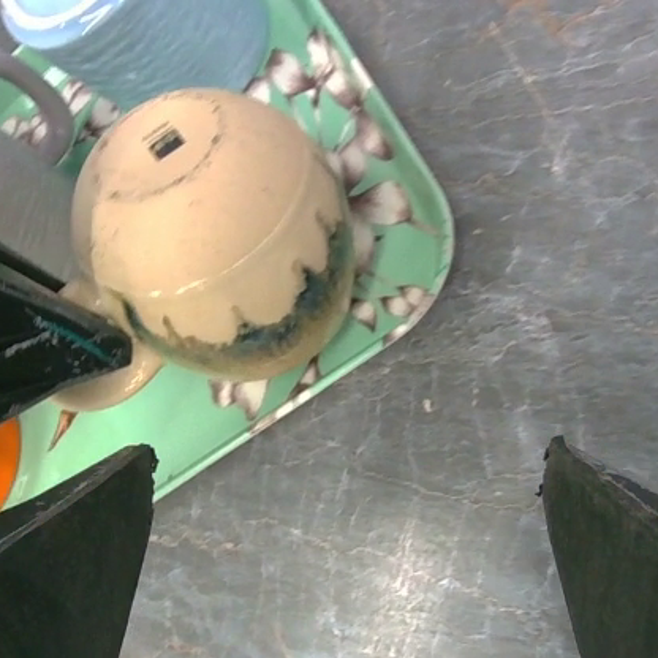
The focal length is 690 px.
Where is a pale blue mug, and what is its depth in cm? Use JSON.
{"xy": [146, 48], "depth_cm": 29.9}
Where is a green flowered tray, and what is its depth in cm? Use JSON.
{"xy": [192, 415], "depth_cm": 32.0}
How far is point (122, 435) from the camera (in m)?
0.34
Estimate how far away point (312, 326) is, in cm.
26.0
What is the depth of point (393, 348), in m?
0.29
